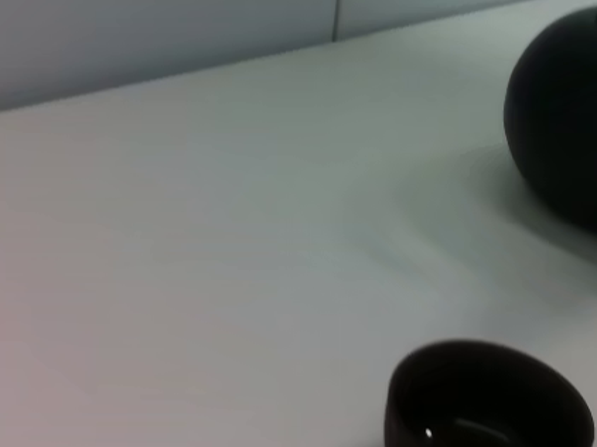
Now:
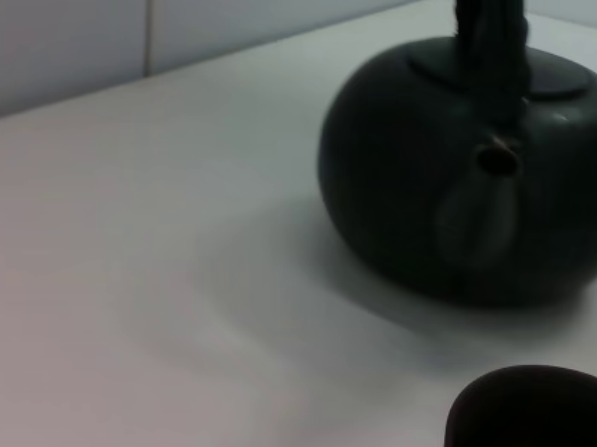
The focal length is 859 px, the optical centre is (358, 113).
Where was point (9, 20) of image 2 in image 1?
out of view
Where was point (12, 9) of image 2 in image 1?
out of view
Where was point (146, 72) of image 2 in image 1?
[334, 37]
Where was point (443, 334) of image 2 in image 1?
out of view
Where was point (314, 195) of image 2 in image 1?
[495, 148]
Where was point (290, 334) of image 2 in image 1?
[481, 257]
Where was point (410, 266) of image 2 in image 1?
[593, 206]
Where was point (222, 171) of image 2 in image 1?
[410, 123]
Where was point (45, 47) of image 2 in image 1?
[256, 9]
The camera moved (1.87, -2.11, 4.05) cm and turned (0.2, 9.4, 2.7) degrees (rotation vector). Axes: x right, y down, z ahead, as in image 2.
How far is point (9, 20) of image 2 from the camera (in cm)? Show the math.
In image 1: out of view, so can't triangulate
Depth by eye ≈ 45.2 cm
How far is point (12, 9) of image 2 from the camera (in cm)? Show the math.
In image 1: out of view, so can't triangulate
Depth by eye ≈ 45.1 cm
